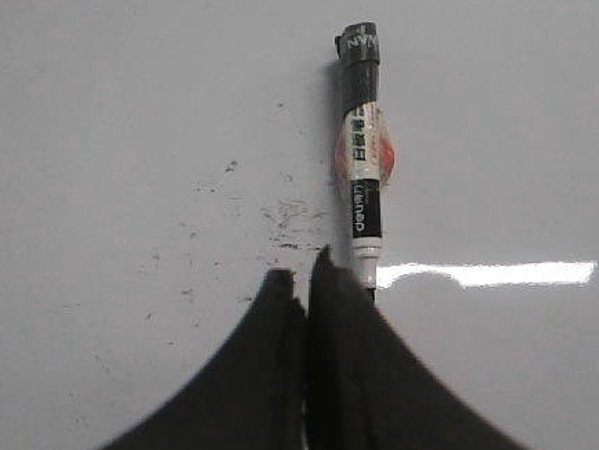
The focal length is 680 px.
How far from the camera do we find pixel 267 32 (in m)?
0.356

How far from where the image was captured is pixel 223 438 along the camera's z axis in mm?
70

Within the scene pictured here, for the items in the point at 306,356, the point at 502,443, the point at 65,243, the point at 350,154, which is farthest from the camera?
the point at 65,243

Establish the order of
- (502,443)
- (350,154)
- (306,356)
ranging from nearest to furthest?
(502,443) → (306,356) → (350,154)

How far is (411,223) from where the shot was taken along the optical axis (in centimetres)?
34.2

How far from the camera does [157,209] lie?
0.346 m

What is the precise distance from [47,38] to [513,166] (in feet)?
0.833

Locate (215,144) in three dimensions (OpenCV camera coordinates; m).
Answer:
(-0.044, -0.042, 0.349)

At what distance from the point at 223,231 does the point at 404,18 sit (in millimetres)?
149

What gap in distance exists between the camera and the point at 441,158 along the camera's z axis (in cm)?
34.5

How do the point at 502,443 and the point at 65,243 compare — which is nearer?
the point at 502,443

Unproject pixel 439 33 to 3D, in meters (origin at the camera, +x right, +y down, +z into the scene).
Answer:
(0.075, -0.102, 0.354)

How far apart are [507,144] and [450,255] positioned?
0.065 meters

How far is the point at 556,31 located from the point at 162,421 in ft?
1.114

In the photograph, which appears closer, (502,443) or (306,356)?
(502,443)

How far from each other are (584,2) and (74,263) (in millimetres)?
298

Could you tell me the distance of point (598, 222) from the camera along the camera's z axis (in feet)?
1.113

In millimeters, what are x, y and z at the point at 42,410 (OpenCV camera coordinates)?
(-121, 87, 335)

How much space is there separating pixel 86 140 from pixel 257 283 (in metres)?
0.116

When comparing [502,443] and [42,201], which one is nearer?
[502,443]

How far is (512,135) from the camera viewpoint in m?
0.346

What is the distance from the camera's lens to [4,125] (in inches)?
13.91

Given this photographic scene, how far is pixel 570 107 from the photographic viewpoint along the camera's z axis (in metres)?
0.347
